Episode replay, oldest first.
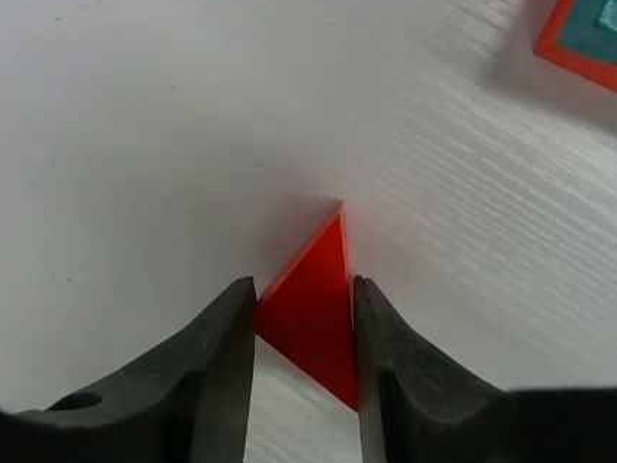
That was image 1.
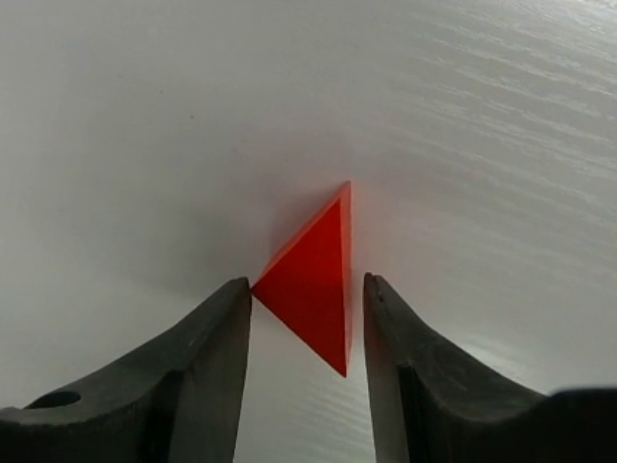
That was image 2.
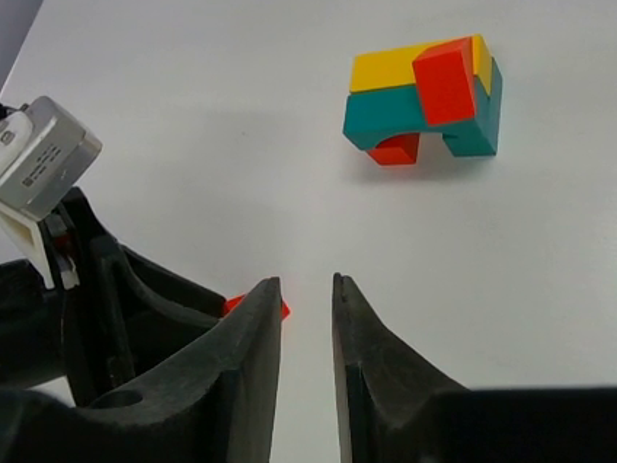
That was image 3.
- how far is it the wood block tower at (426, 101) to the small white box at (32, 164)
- Around 7.2 inches, point to point.
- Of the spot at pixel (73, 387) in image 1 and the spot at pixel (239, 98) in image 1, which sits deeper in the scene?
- The spot at pixel (73, 387) in image 1 is deeper.
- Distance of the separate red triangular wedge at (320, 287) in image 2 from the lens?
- Close to 5.8 inches.
